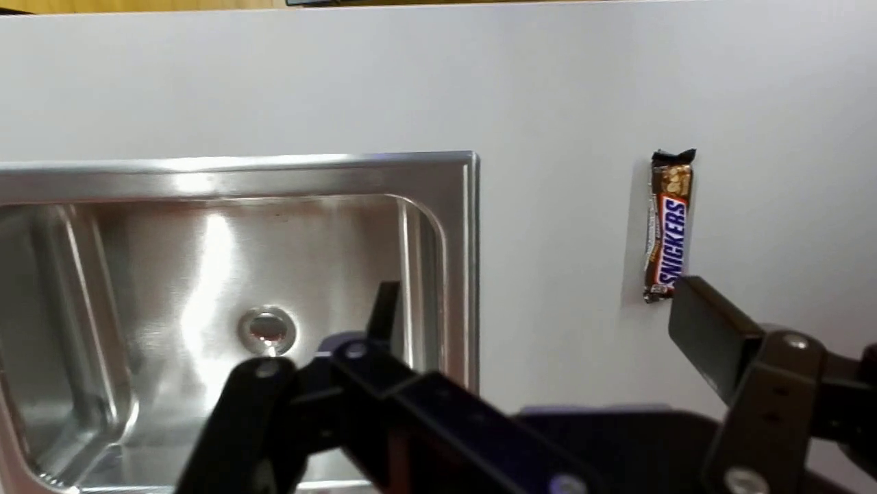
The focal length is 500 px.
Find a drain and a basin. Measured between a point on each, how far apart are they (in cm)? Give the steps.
Drain: pixel (266, 326), depth ~ 58.0 cm
Basin: pixel (190, 265), depth ~ 55.5 cm
Offset in the image plane ~ 10.5 cm
Depth offset = 58.0 - 55.5 = 2.5 cm
Distance = sqrt(offset in the image plane**2 + depth offset**2) = sqrt(10.5**2 + 2.5**2) = 10.8 cm
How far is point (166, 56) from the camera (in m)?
0.394
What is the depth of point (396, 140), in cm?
41.1
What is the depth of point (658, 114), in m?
0.404
